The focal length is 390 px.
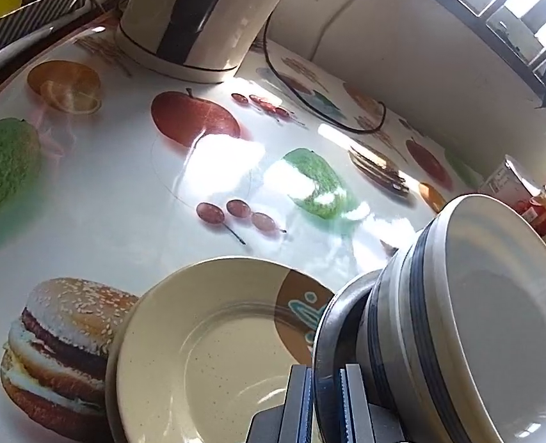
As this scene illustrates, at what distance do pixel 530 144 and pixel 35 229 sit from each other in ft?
2.66

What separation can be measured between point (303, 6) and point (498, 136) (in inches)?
17.11

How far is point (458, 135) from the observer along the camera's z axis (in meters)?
0.67

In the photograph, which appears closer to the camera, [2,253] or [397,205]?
[2,253]

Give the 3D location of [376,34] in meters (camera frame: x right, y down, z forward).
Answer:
(0.156, -0.309, 0.570)

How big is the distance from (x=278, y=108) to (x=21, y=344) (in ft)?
1.12

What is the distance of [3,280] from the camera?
16.6 centimetres

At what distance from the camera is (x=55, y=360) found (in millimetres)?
158

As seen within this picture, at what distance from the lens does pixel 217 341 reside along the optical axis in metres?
0.18

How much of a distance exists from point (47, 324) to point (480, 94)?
71.0 cm

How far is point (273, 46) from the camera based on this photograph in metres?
0.55

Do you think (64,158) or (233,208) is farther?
(233,208)

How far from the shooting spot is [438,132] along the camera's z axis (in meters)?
0.67

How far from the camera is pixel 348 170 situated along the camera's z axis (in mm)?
403

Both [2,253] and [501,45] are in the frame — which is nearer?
[2,253]

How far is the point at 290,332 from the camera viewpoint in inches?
8.01

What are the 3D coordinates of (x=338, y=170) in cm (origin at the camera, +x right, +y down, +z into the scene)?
(6.5, -5.3, 39.2)

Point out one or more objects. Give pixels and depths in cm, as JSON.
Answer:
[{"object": "cream ceramic plate", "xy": [204, 360], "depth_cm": 17.2}, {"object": "grey metal plate", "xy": [335, 335], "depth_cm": 12.9}, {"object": "fruit-printed tabletop", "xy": [102, 206], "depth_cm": 22.6}]
